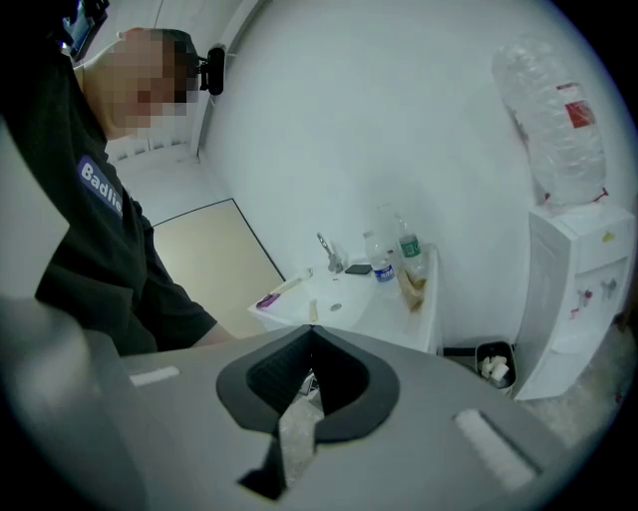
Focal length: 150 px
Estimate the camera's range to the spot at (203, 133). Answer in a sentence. It's about 127.5 centimetres away.
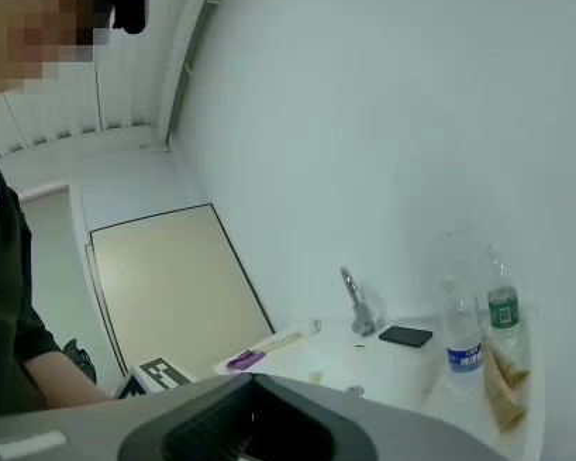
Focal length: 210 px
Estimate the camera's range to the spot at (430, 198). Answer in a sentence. It's about 54.1 centimetres away.
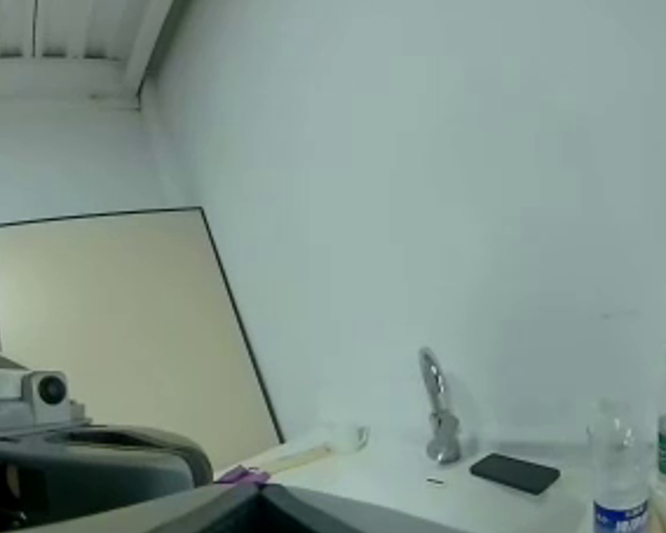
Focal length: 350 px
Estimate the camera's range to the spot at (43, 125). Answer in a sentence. It's about 142.4 centimetres away.
